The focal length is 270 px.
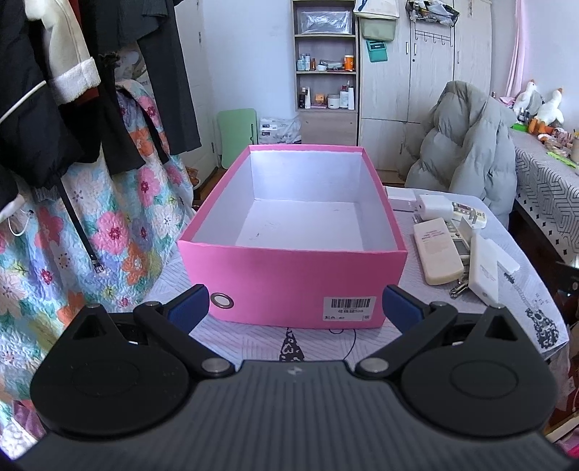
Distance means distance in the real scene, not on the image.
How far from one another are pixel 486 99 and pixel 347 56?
4.779 feet

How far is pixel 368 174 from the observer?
1.280 feet

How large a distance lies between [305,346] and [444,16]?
2236mm

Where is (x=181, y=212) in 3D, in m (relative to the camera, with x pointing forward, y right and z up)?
(1.233, -0.540, 0.060)

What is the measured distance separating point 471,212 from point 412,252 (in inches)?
7.49

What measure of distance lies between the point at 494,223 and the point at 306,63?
6.424 feet

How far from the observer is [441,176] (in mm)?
1009

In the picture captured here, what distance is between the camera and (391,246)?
0.831 ft

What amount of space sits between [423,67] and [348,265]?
2.144 meters

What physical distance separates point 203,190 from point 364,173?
6.741 feet

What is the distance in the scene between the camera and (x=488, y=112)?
716 millimetres

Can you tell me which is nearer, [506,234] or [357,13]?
[506,234]

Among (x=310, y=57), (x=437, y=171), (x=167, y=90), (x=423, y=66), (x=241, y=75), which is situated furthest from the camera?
(x=241, y=75)

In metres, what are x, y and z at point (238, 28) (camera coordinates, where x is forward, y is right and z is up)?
(1.919, -0.485, 1.753)

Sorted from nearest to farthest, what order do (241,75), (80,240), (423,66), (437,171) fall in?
(80,240)
(437,171)
(423,66)
(241,75)

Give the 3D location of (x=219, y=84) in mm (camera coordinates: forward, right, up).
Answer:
(2246, -696, 1323)

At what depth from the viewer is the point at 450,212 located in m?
0.403

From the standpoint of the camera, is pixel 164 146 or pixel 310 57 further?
pixel 310 57

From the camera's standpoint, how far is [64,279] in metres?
0.607

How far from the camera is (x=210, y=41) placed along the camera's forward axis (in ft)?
6.585

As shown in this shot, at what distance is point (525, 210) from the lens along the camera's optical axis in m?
0.756

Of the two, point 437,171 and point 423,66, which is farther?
point 423,66

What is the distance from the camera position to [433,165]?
1041 mm
